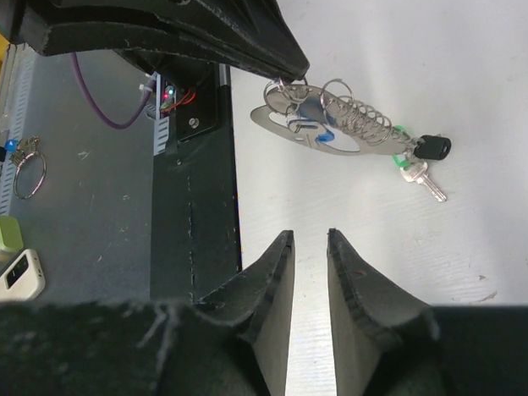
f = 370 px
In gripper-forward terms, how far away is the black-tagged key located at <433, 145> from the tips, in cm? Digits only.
16.6
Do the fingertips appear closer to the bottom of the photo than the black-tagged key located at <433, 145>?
yes
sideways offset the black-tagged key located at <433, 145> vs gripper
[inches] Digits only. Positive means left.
-4.4
